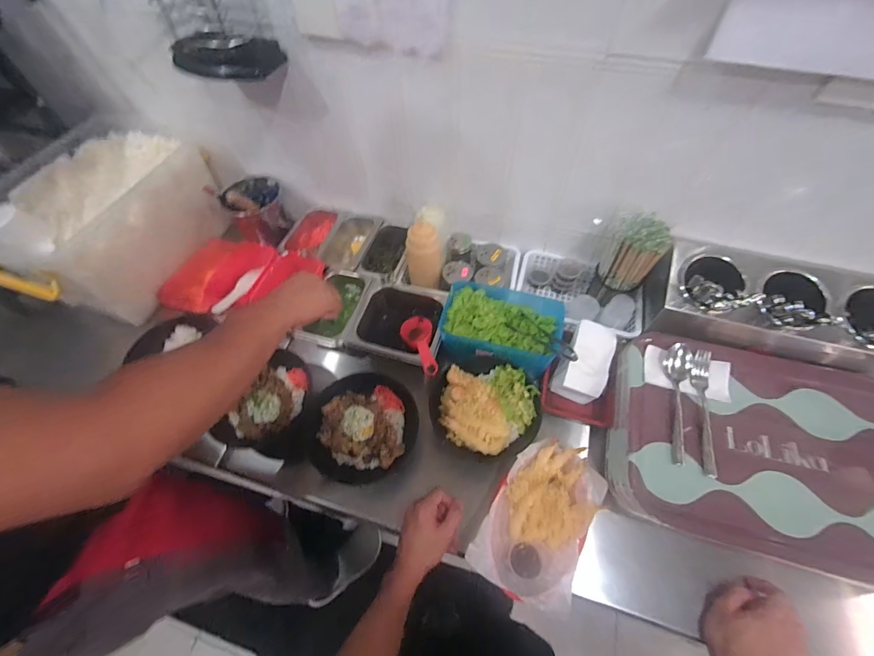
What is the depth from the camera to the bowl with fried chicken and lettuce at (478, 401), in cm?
64.3
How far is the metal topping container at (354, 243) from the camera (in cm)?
87.0
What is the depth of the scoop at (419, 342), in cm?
71.9
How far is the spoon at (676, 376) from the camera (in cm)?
59.8
